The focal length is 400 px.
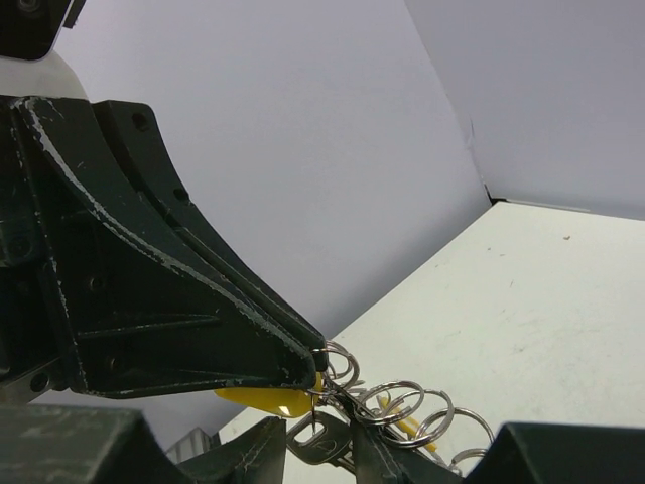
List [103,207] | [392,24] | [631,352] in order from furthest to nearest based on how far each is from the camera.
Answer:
[392,24] > [631,352] > [103,207]

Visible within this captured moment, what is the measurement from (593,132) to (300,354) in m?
0.64

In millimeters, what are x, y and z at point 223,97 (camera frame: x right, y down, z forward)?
(-148, -217, 599)

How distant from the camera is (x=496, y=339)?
515 millimetres

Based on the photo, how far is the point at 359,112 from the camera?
27.01 inches

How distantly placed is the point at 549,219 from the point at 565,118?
0.519 feet

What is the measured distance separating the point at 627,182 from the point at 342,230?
447 mm

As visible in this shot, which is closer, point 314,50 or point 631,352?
point 631,352

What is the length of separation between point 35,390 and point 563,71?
0.67 meters

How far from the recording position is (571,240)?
1.908 ft

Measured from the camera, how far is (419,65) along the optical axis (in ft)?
2.32

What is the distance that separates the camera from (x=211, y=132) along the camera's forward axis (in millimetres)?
605

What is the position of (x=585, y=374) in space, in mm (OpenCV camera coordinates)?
(281, 143, 417)

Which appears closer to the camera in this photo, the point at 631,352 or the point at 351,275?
the point at 631,352

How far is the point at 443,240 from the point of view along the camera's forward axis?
820 mm

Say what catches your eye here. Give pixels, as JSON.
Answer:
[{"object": "silvery key", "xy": [310, 446]}]

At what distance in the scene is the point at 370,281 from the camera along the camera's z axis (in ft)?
2.55

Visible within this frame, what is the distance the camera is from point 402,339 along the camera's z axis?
1.980ft
